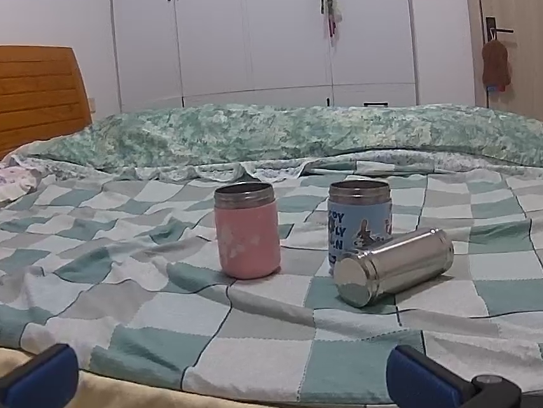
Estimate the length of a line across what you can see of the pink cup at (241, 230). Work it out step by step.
Actual span ≈ 7.4 cm
Edges: (217, 233), (277, 228)
Span in pixels = √((277 − 217)² + (233 − 228)²) = 60 px
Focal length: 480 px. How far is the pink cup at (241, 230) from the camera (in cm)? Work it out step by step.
Distance from the camera = focal length × actual span / span in pixels = 480 × 7.4 / 60 = 59.2 cm
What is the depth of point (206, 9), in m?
2.306
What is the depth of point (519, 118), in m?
1.128
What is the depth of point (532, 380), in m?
0.290
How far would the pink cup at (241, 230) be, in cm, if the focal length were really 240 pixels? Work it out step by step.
Distance from the camera = focal length × actual span / span in pixels = 240 × 7.4 / 60 = 29.6 cm
